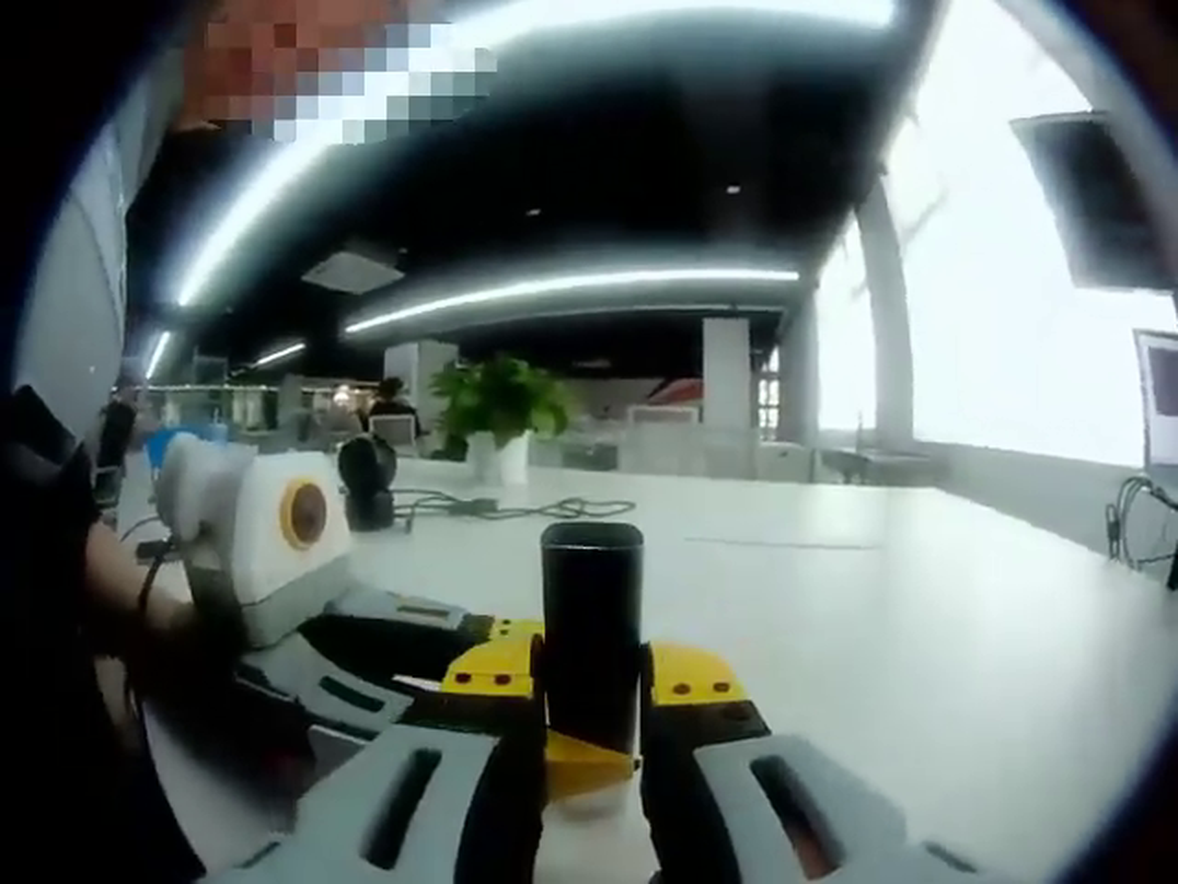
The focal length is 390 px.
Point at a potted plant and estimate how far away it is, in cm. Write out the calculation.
Location: (505, 400)
Edges: (442, 428), (570, 412)
Span in pixels = √((570 − 442)² + (428 − 412)²) = 129 px
Real span ≈ 30.3 cm
Depth = focal length × real span / span in pixels = 390 × 30.3 / 129 = 91.6 cm
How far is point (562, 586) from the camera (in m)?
0.098
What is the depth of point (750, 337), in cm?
473.6
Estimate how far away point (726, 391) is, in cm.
476.3
